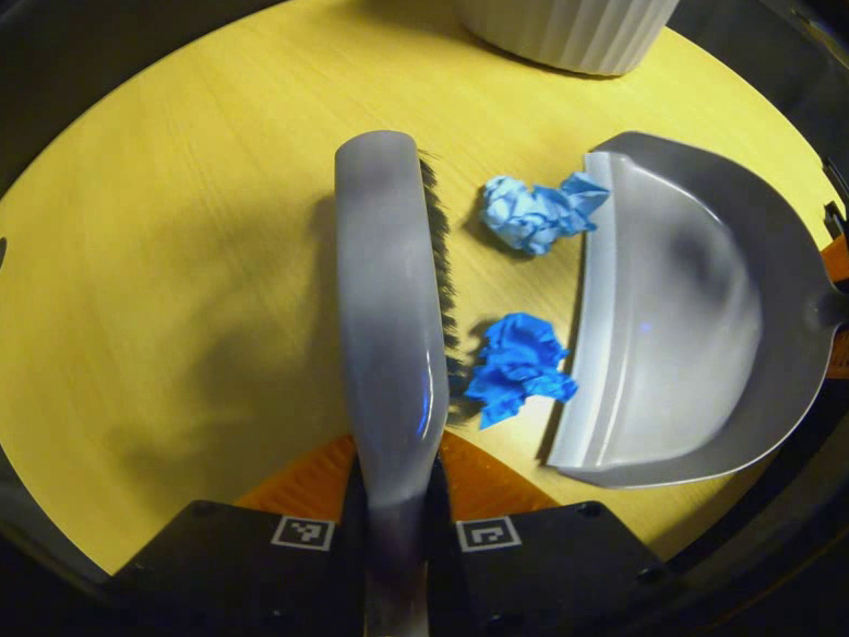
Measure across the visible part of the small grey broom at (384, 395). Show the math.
Real size ≈ 3.3 cm
Edges: (346, 398), (449, 391)
Apparent size = √((449 - 346)² + (398 - 391)²) = 103 px
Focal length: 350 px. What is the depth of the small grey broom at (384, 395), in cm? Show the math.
Distance from the camera = focal length × real size / apparent size = 350 × 3.3 / 103 = 11.2 cm
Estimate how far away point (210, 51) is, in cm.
25.8
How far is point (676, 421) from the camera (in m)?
0.12
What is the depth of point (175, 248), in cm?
17.5
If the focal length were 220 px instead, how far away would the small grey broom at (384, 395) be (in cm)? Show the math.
Distance from the camera = focal length × real size / apparent size = 220 × 3.3 / 103 = 7.0 cm
